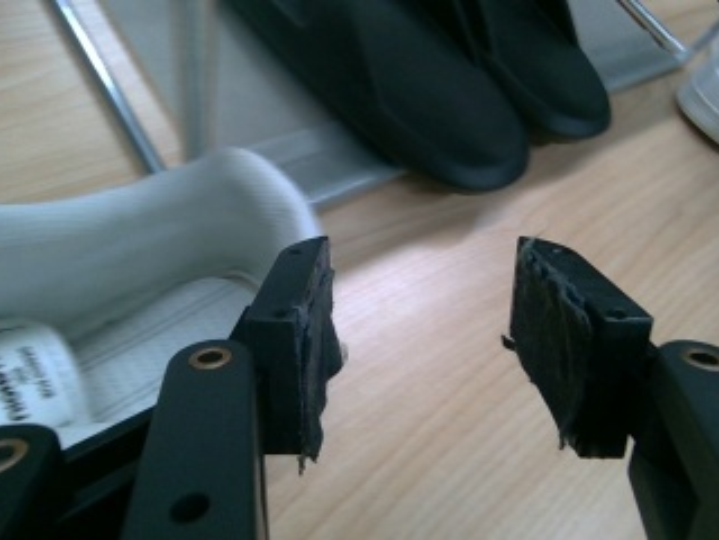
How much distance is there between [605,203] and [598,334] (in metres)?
0.284

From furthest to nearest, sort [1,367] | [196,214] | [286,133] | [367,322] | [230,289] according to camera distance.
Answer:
1. [286,133]
2. [367,322]
3. [230,289]
4. [196,214]
5. [1,367]

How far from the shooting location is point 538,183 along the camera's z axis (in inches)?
12.16

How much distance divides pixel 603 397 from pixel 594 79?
30.4 centimetres

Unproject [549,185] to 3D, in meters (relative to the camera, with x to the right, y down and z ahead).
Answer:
(0.123, -0.054, 0.311)

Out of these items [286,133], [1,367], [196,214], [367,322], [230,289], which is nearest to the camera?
[1,367]

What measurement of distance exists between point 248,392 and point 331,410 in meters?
0.148

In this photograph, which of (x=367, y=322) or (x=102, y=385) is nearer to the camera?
(x=102, y=385)

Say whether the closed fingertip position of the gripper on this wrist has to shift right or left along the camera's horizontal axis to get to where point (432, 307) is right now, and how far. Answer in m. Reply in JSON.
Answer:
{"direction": "right", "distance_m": 0.023}

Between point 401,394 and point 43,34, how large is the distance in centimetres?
24.9

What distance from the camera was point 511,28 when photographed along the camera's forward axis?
314mm

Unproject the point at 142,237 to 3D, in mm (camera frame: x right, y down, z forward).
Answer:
(-75, -11, 171)

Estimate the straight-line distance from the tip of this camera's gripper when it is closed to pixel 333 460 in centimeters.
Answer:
11.6

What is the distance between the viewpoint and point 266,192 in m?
0.163

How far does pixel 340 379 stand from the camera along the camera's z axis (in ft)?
0.700

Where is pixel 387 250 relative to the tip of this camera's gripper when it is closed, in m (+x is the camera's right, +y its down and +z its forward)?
(0.001, -0.012, 0.140)

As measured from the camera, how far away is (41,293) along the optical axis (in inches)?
6.32

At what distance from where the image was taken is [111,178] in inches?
8.78

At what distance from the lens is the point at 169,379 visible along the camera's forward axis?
67 mm

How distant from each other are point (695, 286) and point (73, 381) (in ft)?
1.136

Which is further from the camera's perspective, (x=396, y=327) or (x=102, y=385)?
(x=396, y=327)

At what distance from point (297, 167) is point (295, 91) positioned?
0.054m

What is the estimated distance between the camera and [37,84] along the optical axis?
0.234 meters

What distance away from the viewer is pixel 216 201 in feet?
0.560

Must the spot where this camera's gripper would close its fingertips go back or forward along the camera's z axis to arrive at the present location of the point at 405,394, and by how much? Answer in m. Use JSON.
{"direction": "forward", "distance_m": 0.108}

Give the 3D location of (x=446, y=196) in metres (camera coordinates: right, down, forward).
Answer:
(0.050, -0.042, 0.280)

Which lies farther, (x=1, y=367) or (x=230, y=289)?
(x=230, y=289)
